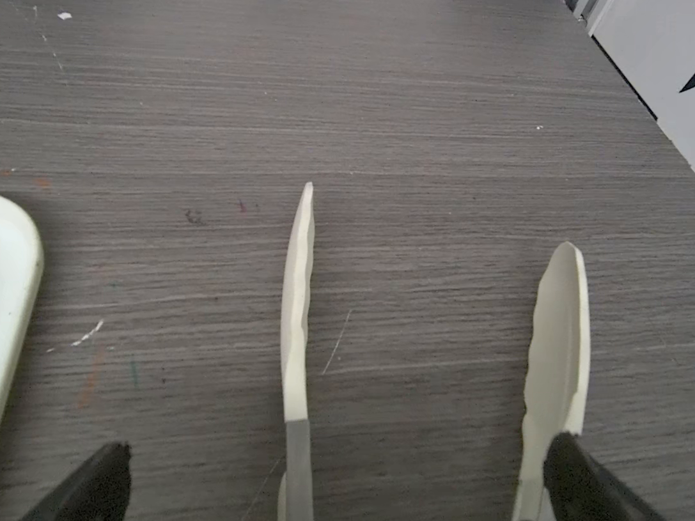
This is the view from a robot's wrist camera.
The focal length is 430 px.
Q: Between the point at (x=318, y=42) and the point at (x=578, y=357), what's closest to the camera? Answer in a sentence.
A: Between the point at (x=578, y=357) and the point at (x=318, y=42), the nearer to the camera turns out to be the point at (x=578, y=357).
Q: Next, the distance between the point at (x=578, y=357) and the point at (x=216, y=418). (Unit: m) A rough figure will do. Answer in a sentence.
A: Taking depth into account, the point at (x=578, y=357) and the point at (x=216, y=418) are 0.12 m apart.
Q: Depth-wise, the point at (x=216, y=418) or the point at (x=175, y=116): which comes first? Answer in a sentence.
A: In the depth comparison of the point at (x=216, y=418) and the point at (x=175, y=116), the closer one is the point at (x=216, y=418).
